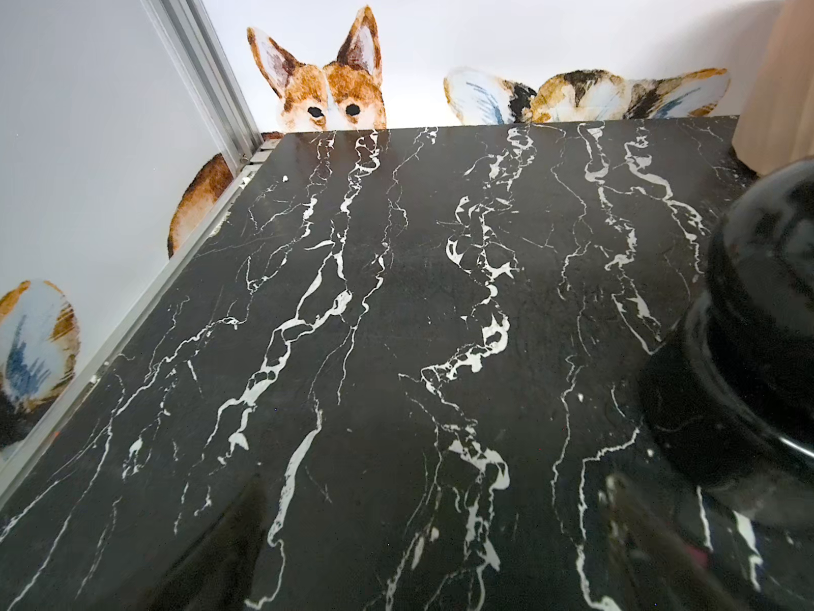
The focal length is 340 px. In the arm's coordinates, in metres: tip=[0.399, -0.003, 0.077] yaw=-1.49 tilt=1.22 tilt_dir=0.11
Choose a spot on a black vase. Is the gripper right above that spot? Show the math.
Black vase: at (787, 383)
Going straight down, the gripper lands at: (447, 540)
Offset right in the picture ~ 0.103 m
Offset up in the picture ~ 0.024 m
Picture right, in the arm's axes = (cos(yaw), sin(yaw)) = (cos(-1.49), sin(-1.49)) = (0.081, -0.997)
Picture up, in the arm's axes = (-sin(yaw), cos(yaw)) = (0.997, 0.081)
Move = offset right * picture right + offset up * picture up = 0.103 * (0.081, -0.997) + 0.024 * (0.997, 0.081) = (0.032, -0.101) m
New position = tip + move = (0.399, -0.003) + (0.032, -0.101) = (0.431, -0.104) m
Length of the move = sqrt(0.032**2 + (-0.101)**2) = 0.106 m
Lined up (within 0.02 m)? 0.106 >= 0.02, so no
